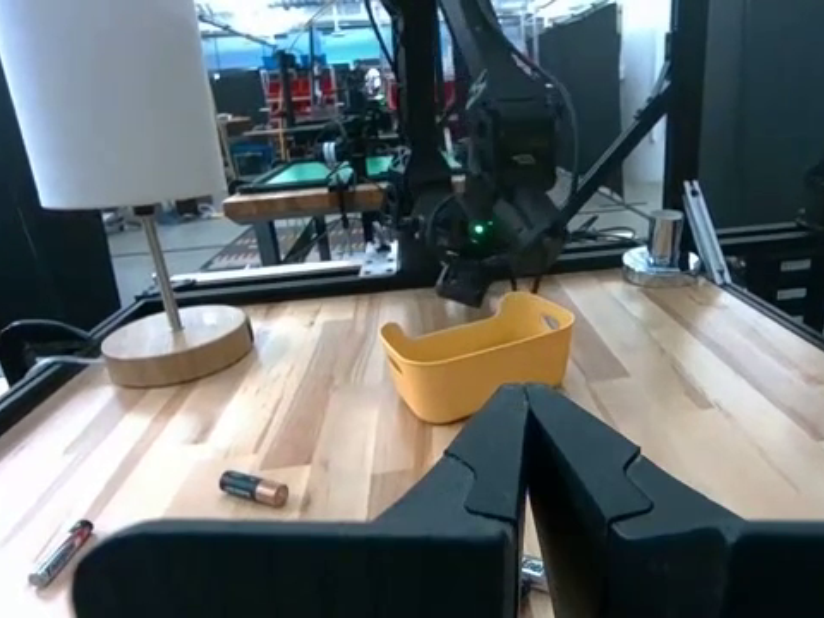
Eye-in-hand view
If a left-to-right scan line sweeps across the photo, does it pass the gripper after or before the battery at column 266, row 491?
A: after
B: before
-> A
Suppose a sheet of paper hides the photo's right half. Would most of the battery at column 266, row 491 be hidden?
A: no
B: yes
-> A
